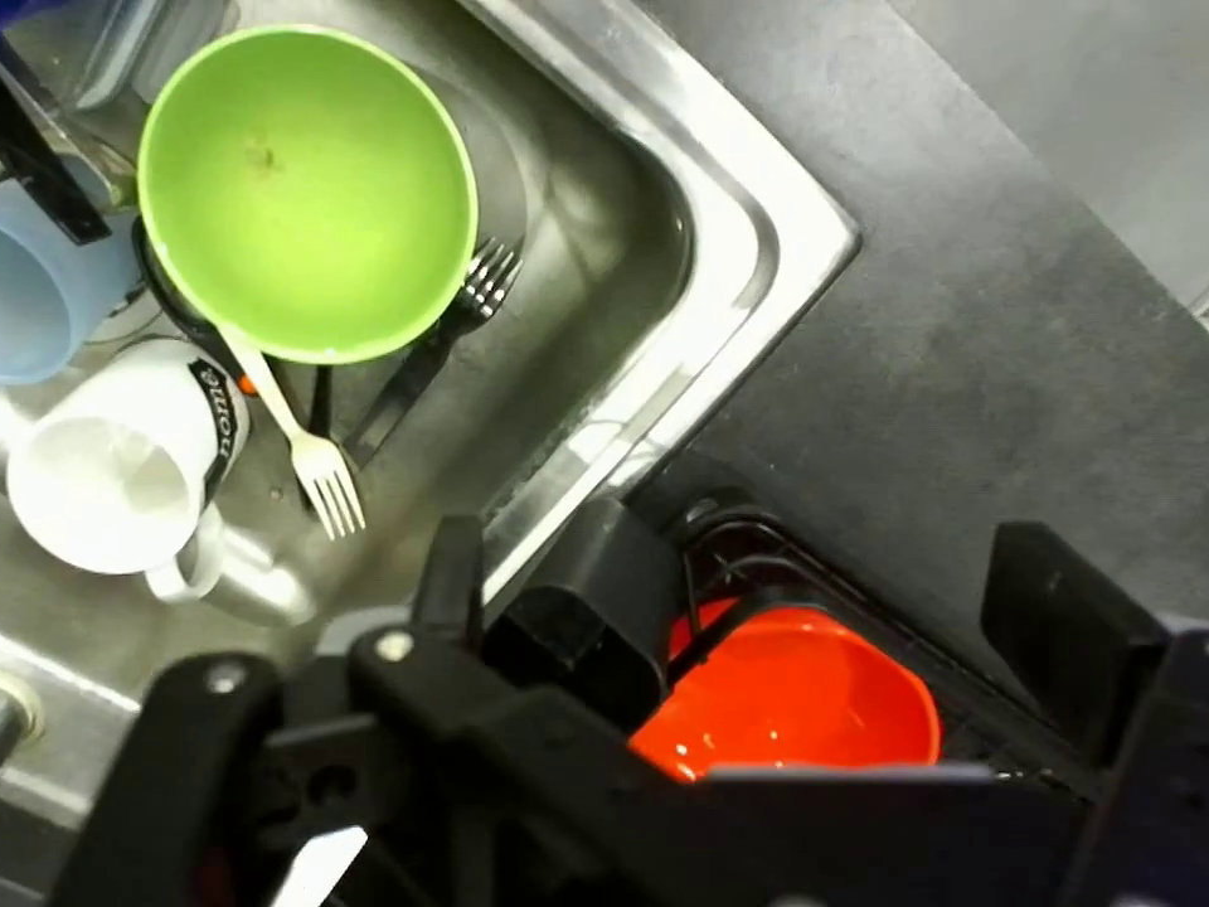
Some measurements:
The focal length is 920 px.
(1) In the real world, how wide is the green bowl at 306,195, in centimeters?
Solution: roughly 14.3 centimeters
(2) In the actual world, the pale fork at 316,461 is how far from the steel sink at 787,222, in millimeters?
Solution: Roughly 308 millimeters.
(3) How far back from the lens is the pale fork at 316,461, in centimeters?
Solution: Around 53.9 centimeters.
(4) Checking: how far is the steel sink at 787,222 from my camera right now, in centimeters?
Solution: About 36.0 centimeters.
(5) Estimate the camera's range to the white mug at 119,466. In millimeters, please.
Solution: The depth is 443 millimeters.
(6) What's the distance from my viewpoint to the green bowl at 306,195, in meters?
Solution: Around 0.445 meters.
